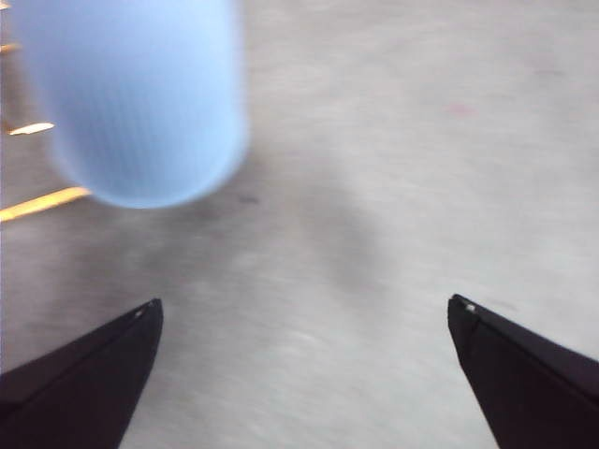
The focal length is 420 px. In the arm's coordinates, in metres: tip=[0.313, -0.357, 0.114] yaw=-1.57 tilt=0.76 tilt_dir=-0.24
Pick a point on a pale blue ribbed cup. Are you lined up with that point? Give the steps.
Pale blue ribbed cup: pixel (138, 83)
Going straight down, the gripper lands at: (264, 346)
Offset right in the image ~ -0.055 m
Offset up in the image ~ 0.063 m
Image right, in the arm's axes = (cos(yaw), sin(yaw)) = (cos(-1.57), sin(-1.57)) = (0.001, -1.000)
Image up, in the arm's axes = (-sin(yaw), cos(yaw)) = (1.000, 0.001)
Move = offset right * image right + offset up * image up = -0.055 * (0.001, -1.000) + 0.063 * (1.000, 0.001) = (0.063, 0.055) m
Goal = tip + move = (0.313, -0.357) + (0.063, 0.055) = (0.376, -0.302) m
Length of the move = sqrt(0.063**2 + 0.055**2) = 0.084 m
Lined up (within 0.02 m)? 0.084 >= 0.02, so no
